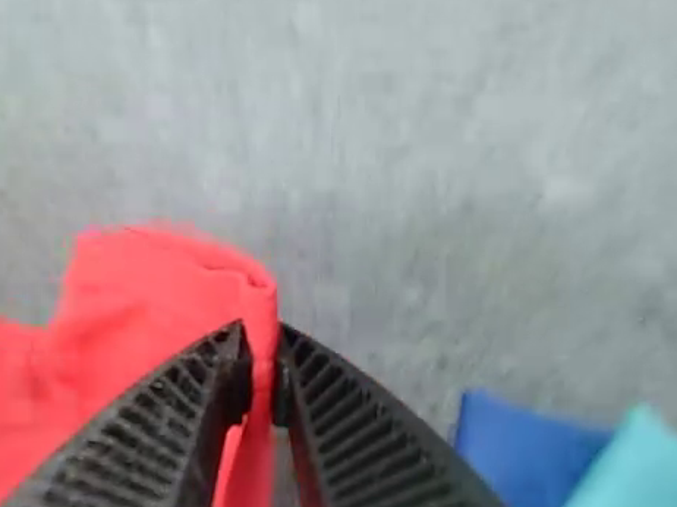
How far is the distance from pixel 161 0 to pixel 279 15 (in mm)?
56

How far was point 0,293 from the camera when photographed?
279 millimetres

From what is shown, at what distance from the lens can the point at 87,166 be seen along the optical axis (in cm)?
29.1

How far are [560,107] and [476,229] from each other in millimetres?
63

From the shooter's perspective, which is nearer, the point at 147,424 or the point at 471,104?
the point at 147,424

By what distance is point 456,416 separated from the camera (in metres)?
0.255

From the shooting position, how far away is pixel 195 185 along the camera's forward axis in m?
0.286

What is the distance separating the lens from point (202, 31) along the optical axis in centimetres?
30.3

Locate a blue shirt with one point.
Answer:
(510, 443)

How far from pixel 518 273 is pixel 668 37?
0.394 feet

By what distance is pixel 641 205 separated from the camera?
271 mm

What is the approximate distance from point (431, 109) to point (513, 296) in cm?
8.7

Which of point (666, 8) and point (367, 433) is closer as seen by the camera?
point (367, 433)

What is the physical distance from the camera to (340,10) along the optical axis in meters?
0.301

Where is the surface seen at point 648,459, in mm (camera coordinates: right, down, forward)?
(95, 63, 211)

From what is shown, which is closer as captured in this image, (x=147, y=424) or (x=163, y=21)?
(x=147, y=424)

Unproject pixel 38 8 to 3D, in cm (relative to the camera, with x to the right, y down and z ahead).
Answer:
(-14.2, -11.7, 31.1)

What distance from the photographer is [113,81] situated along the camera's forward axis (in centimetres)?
29.9
